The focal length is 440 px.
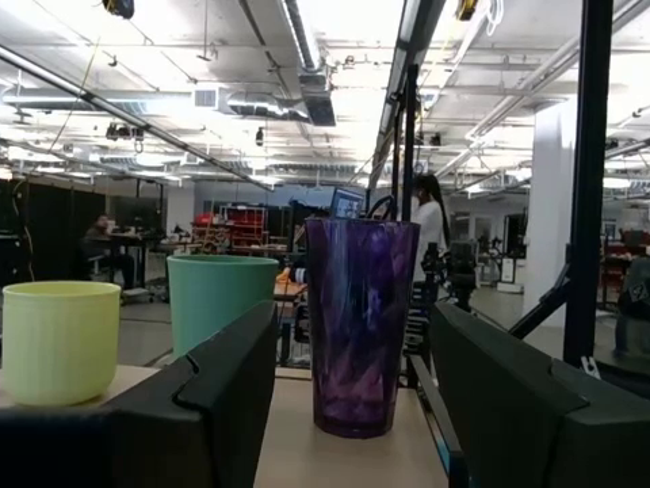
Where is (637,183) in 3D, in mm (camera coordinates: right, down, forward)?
(3810, -735, 5344)

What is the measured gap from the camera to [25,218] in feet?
14.818

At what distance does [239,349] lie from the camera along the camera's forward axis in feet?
0.251

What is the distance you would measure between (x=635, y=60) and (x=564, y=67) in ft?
2.108

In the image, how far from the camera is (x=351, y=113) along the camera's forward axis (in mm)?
5406

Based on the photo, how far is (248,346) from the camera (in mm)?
78

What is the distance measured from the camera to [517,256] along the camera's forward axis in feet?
16.667

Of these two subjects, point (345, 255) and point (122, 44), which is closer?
point (345, 255)

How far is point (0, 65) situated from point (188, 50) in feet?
7.093

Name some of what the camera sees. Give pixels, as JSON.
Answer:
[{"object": "person", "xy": [429, 218]}]

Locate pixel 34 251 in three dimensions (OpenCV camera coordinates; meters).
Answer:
(-3.075, 0.079, 4.579)

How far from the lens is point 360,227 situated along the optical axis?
0.297 m

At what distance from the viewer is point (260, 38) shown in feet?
14.024

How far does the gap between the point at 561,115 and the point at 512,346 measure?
5.292 metres

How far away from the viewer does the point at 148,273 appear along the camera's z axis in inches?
210.94

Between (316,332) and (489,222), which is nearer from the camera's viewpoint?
(316,332)

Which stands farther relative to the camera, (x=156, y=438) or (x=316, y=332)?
(x=316, y=332)

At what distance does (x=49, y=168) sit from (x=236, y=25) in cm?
308.0
